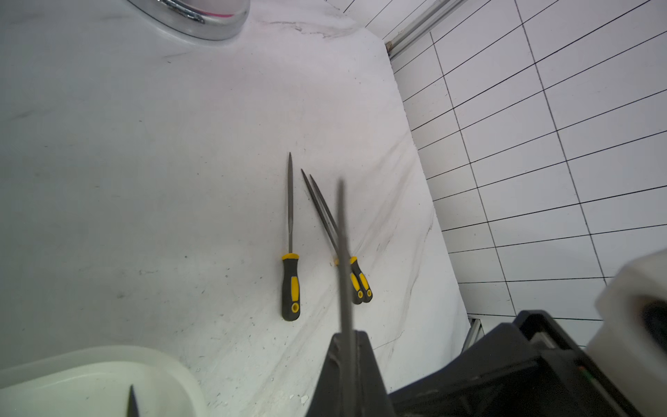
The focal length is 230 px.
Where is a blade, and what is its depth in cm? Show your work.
Location: (290, 176)
Edges: (290, 152), (291, 252)
Size in the image = sqrt((291 - 290)^2 + (252 - 152)^2) = 100 px
True size: about 11.6 cm
Depth = focal length * true size / size in the image = 230 * 11.6 / 100 = 26.7 cm
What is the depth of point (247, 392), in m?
0.200
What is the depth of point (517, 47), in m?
0.475
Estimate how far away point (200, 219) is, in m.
0.204
